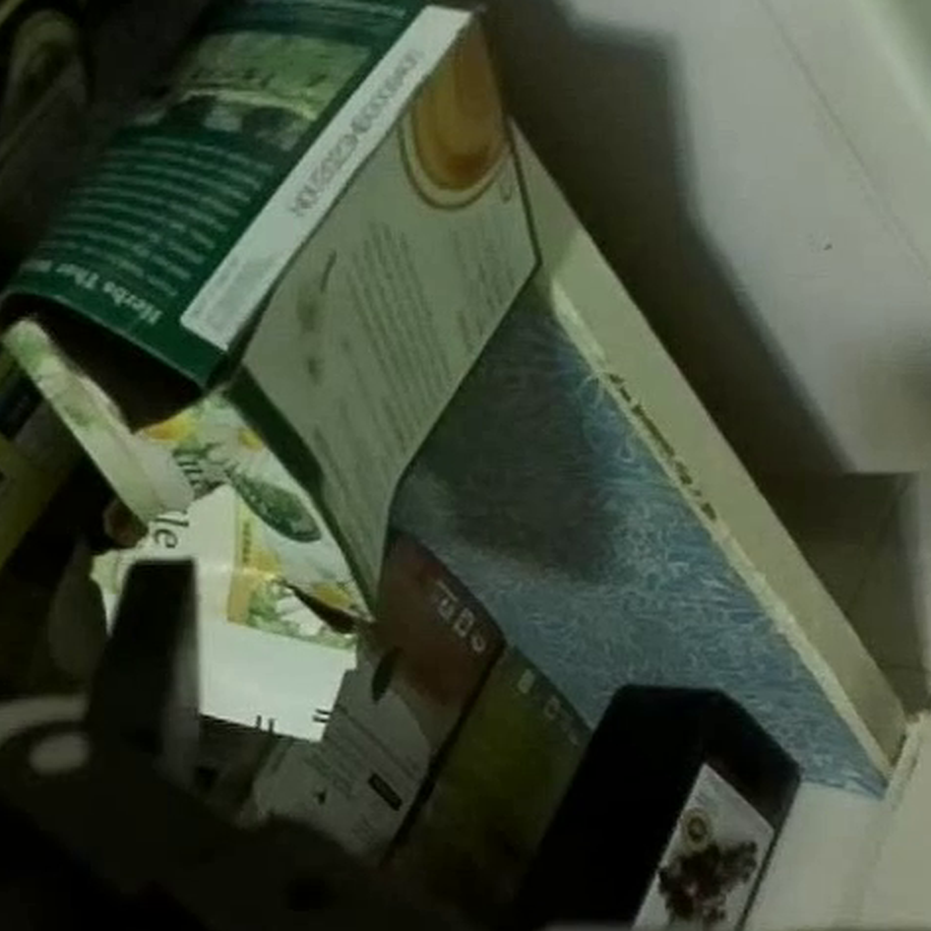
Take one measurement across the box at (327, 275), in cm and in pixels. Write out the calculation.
Real size ≈ 9.6 cm
Edges: (97, 163), (481, 350)
Apparent size = √((481 - 97)² + (350 - 163)²) = 427 px
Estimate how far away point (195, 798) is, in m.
0.107
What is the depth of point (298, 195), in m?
0.278
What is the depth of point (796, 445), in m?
0.537
